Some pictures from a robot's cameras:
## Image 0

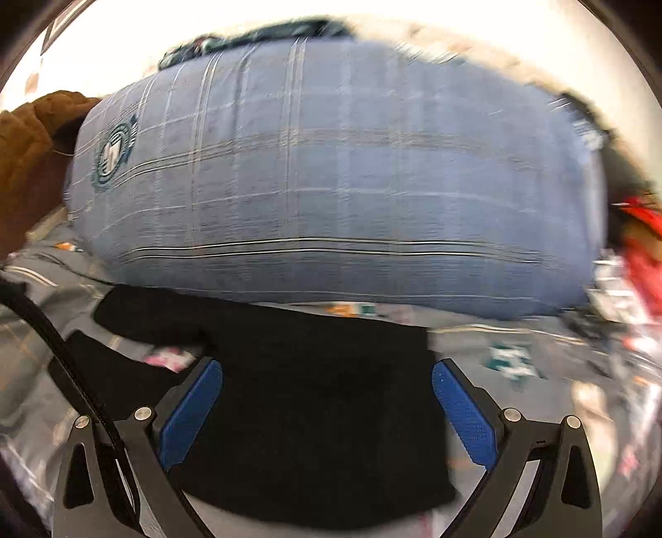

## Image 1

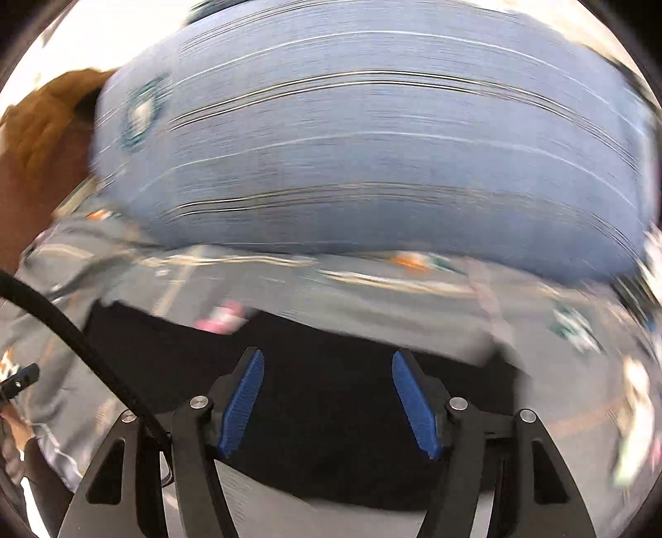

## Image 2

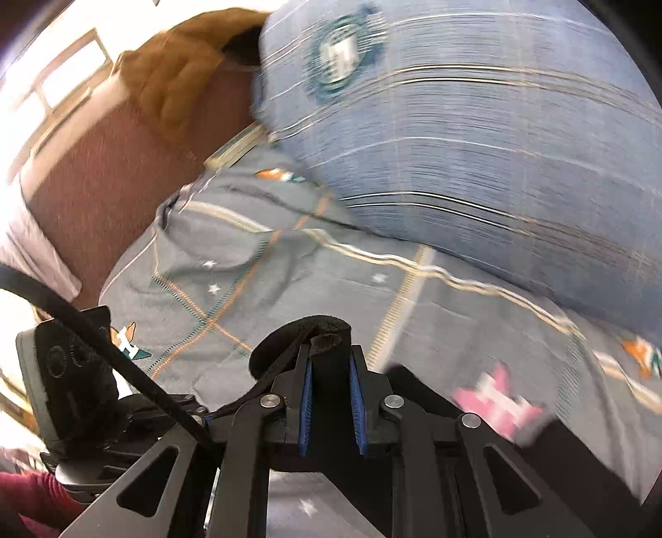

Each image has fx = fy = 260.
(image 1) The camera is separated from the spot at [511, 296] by 27.8 centimetres.
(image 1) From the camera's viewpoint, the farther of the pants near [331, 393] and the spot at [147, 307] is the spot at [147, 307].
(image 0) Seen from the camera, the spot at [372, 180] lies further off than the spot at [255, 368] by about 4.9 centimetres.
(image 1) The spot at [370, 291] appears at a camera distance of 31.4 centimetres.
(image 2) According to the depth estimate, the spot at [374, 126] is 27.9 centimetres from the camera.
